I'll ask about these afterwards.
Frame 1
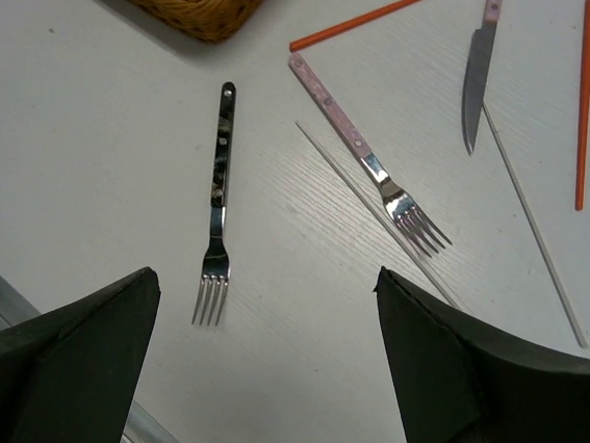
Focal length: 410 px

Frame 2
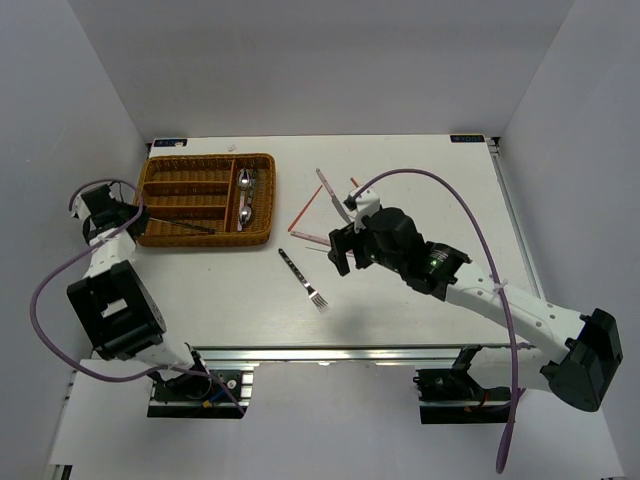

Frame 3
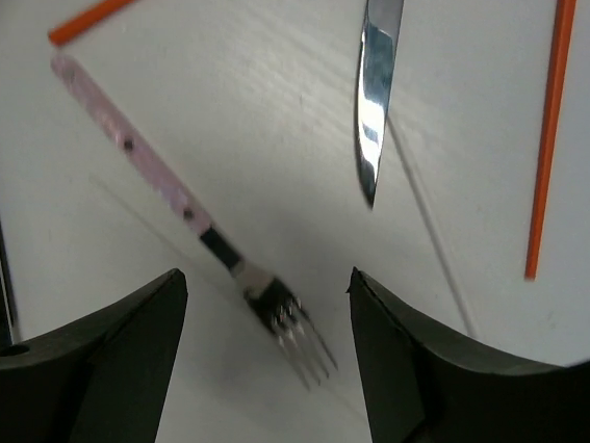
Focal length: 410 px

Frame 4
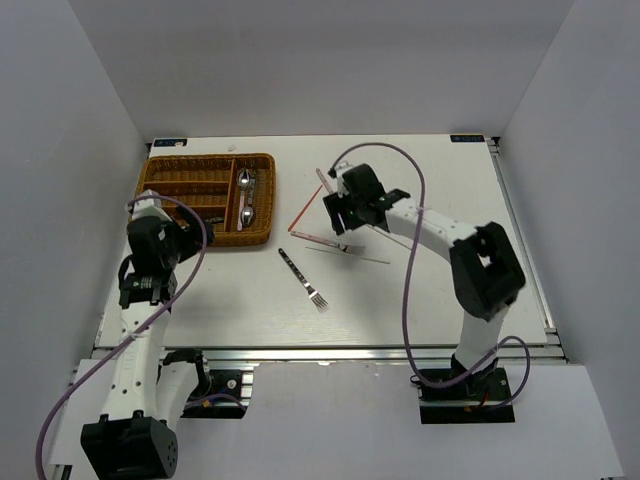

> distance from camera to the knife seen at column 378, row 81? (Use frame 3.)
around 208 mm
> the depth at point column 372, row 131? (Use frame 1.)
around 357 mm
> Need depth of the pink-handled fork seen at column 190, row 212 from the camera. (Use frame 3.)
around 217 mm
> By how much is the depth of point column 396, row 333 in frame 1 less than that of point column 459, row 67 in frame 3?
82 mm
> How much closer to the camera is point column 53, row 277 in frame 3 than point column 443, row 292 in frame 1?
101 mm
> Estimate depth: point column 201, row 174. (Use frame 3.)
around 216 mm
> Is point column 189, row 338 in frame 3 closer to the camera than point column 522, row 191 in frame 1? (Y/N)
Y
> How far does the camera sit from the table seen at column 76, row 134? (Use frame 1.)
around 378 mm
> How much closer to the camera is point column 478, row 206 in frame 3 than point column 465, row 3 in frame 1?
155 mm
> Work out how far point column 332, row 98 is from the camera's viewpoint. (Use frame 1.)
around 357 mm
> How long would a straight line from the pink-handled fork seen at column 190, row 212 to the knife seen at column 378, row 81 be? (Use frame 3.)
around 118 mm
